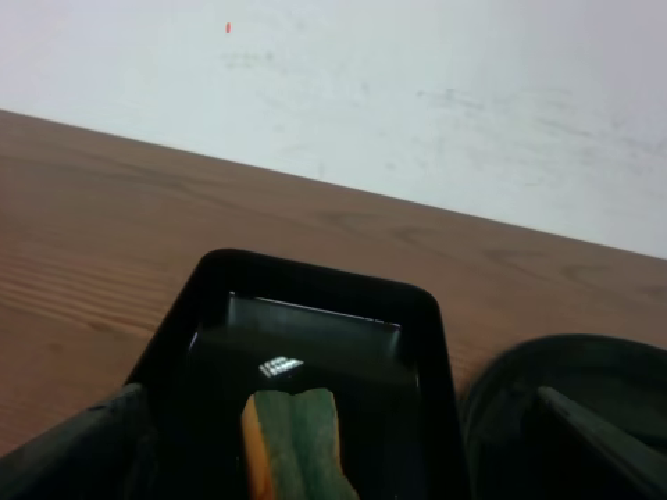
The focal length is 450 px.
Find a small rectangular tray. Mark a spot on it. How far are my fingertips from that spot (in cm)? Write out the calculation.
Where the fingertips would meet: at (334, 410), depth ≈ 9.5 cm
Small rectangular tray: at (282, 325), depth ≈ 35.1 cm
Ahead = object depth − fingertip depth = 35.1 − 9.5 = 25.6 cm
Right of the fingertips ≈ -4.3 cm
Down from the fingertips ≈ 2.4 cm
Total distance = √(ahead² + right² + down²) = √(25.6² + (-4.3)² + 2.4²) = 26.1 cm
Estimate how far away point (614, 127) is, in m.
0.527
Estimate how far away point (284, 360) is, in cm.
32.6
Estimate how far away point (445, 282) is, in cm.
45.9
